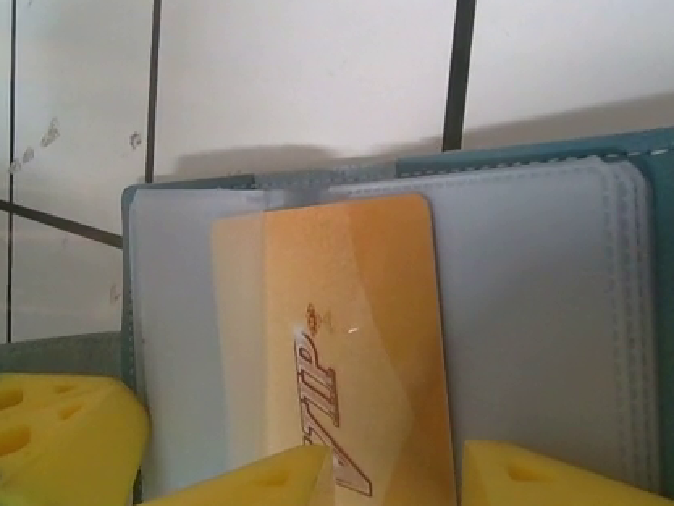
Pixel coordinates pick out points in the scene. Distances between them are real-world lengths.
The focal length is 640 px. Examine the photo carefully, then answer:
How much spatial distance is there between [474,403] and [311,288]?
0.118 feet

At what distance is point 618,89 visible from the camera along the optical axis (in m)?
0.089

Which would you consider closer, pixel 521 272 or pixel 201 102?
pixel 521 272

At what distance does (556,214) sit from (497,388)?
0.027 m

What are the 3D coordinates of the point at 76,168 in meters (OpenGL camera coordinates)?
(-0.083, 0.027, -0.211)

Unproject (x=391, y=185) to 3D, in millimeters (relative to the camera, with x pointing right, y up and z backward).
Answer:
(9, 11, -101)

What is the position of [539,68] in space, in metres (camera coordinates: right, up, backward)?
(0.032, 0.029, -0.097)

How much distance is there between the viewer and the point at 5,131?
251 millimetres

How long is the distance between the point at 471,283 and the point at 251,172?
7.3 centimetres

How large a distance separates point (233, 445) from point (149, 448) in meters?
0.040

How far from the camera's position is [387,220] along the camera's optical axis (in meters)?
0.101

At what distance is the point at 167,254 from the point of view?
0.151 m

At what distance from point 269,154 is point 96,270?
9.0 centimetres

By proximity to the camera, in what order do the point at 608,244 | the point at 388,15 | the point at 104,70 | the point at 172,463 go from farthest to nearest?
1. the point at 104,70
2. the point at 172,463
3. the point at 388,15
4. the point at 608,244

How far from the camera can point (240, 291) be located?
129 mm

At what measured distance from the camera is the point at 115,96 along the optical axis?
0.191 metres

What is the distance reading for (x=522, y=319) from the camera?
8.6 centimetres

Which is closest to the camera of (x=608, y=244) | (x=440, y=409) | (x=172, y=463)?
(x=608, y=244)

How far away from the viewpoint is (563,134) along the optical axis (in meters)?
0.095

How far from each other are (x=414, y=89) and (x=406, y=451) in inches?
2.47

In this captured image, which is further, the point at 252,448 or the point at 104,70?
the point at 104,70

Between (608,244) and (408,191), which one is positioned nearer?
(608,244)

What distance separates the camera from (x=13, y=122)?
9.67 inches
